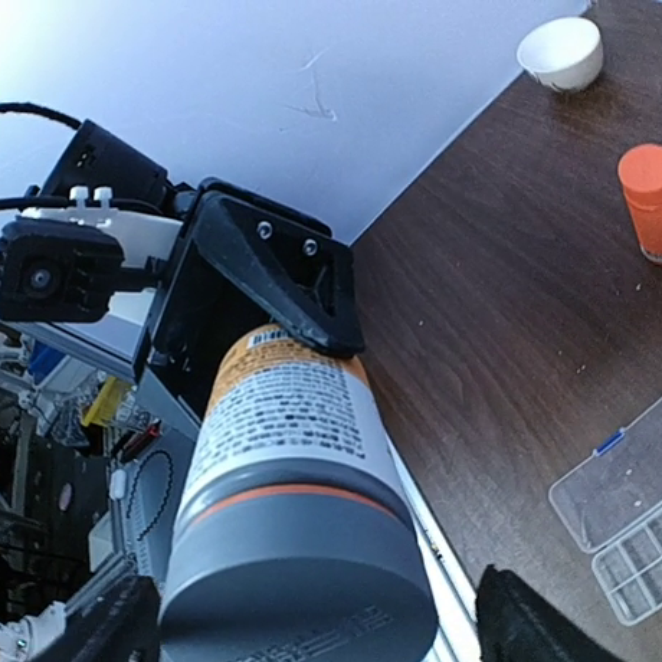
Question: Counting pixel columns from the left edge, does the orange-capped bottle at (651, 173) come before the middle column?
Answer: no

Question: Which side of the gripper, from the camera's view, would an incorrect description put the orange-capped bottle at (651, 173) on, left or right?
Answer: left

